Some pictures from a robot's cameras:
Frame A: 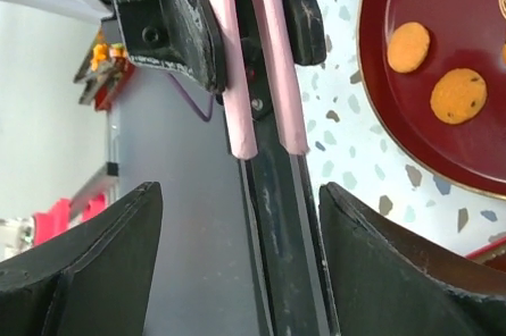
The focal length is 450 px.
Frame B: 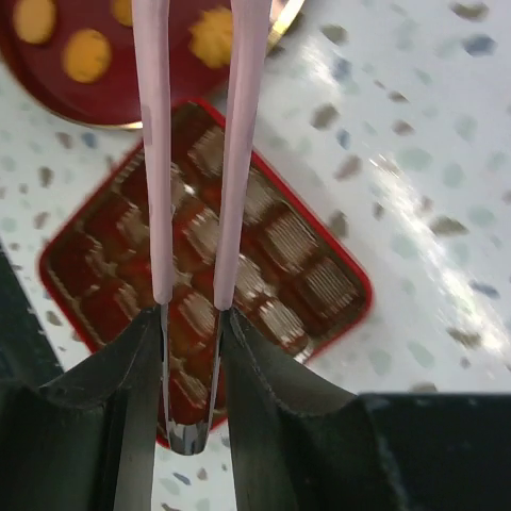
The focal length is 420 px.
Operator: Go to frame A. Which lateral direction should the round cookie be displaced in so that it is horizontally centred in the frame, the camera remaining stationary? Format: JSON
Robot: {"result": "left"}
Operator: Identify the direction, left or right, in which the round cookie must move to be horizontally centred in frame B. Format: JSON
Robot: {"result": "right"}
